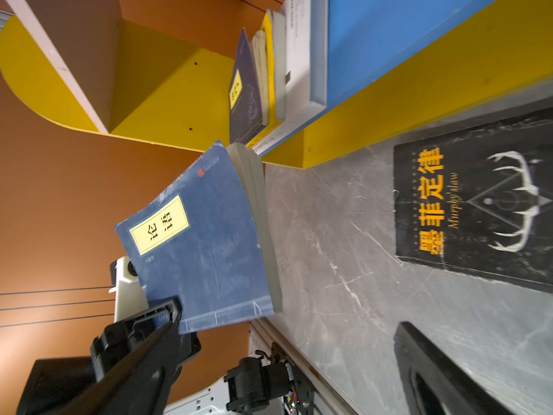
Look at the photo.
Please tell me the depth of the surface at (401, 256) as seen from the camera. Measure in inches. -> 11.9 inches
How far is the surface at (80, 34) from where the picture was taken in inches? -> 10.0 inches
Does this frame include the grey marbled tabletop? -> yes
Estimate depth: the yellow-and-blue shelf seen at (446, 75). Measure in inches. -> 10.6 inches
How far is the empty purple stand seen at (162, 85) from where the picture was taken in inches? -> I don't see an empty purple stand.
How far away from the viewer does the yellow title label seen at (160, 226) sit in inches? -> 9.7 inches
